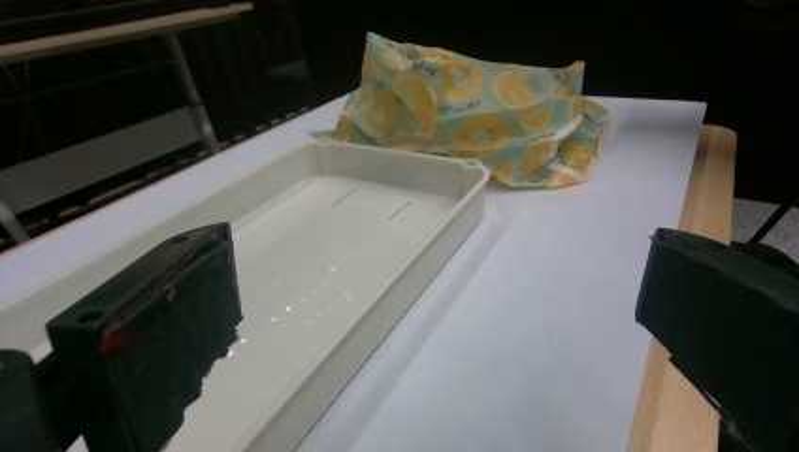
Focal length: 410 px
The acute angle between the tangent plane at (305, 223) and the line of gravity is 90 deg.
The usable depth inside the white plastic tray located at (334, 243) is 3.5 cm.
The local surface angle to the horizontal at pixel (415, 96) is 83 deg.
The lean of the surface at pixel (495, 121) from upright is 6 deg.
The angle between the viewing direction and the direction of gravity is 57 deg.
